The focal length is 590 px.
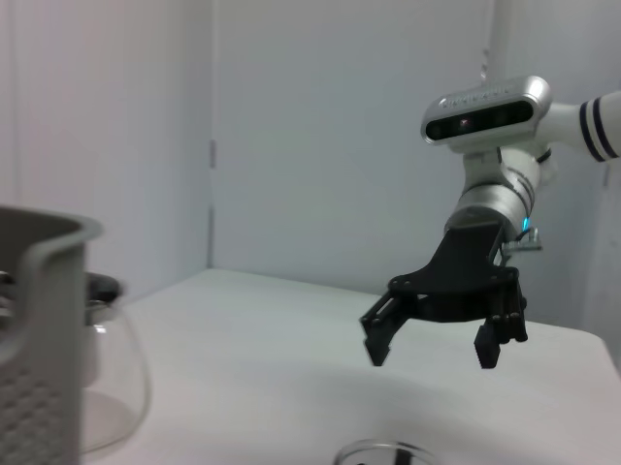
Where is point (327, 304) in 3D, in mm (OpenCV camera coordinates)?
(33, 98, 842)

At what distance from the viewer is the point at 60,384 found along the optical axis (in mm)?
281

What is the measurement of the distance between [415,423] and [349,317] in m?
0.28

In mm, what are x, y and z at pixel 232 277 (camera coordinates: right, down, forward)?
(-115, 66, 940)

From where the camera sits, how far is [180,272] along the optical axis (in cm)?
90.1

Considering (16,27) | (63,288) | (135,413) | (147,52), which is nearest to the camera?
(63,288)

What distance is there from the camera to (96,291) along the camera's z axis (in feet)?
1.45

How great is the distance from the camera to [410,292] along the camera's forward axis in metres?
0.41

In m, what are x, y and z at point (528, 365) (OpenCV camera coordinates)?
(0.254, 0.148, 0.677)

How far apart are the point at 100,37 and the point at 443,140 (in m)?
0.41

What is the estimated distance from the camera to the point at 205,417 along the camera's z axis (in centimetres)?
50.9

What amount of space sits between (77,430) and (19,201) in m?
0.35

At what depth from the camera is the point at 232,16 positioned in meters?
0.90

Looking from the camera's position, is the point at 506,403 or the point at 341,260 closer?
the point at 506,403

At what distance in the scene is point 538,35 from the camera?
816 millimetres

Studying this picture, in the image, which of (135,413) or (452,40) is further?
(452,40)

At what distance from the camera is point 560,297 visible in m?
0.91

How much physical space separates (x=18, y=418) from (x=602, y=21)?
2.738ft

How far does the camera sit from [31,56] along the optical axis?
573 mm

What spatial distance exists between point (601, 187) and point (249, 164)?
526 millimetres

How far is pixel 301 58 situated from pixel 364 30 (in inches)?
3.98

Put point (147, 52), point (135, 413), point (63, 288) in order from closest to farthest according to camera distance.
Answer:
point (63, 288) → point (135, 413) → point (147, 52)

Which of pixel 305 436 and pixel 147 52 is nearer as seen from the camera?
pixel 305 436
